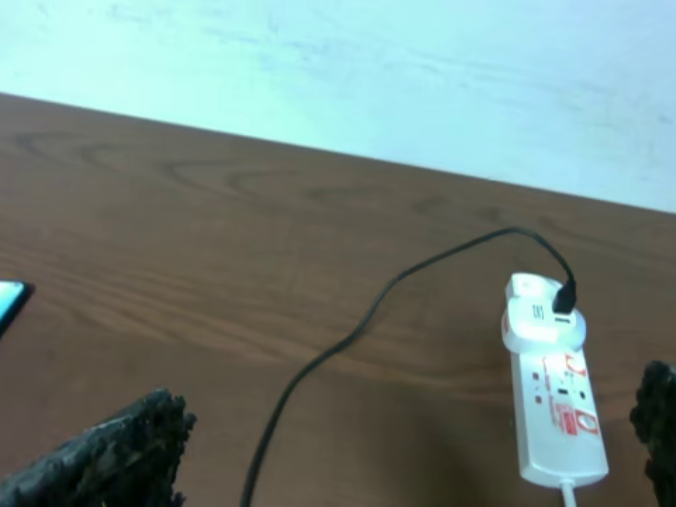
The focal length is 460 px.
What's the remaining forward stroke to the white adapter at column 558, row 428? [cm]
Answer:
19.8 cm
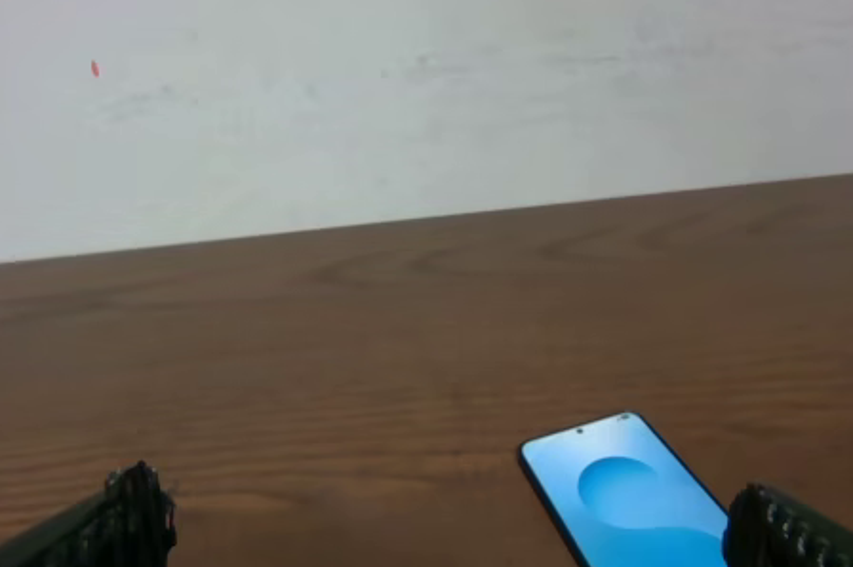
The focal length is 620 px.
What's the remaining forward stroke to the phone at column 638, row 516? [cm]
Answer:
14.4 cm
